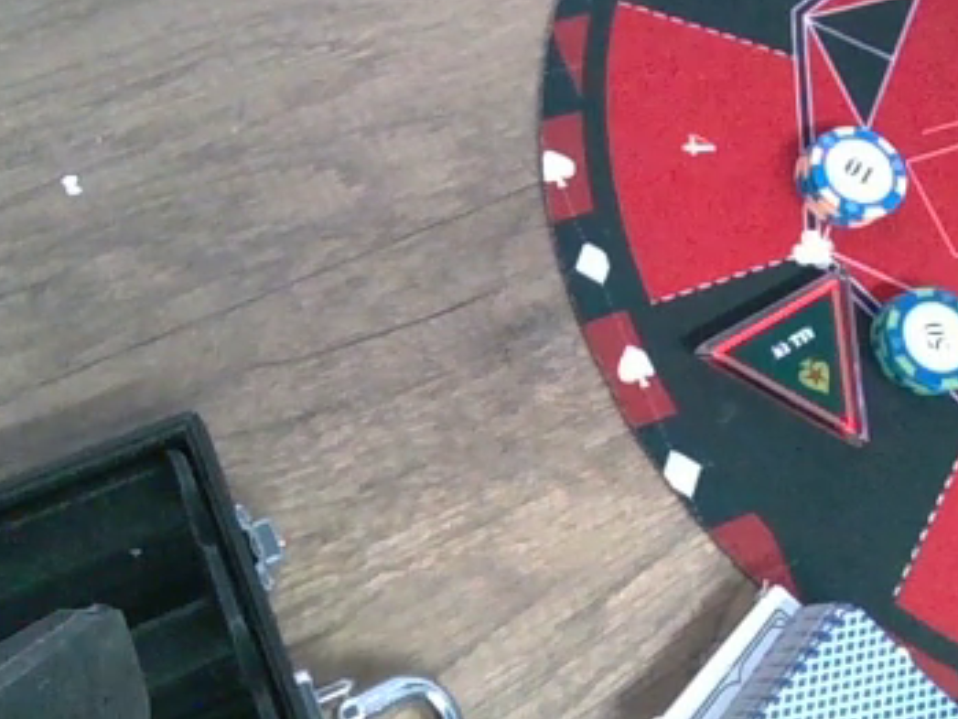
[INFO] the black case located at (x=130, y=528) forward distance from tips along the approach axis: 19.0 cm
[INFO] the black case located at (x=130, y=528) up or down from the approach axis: down
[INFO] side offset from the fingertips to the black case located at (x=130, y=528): left by 15.3 cm
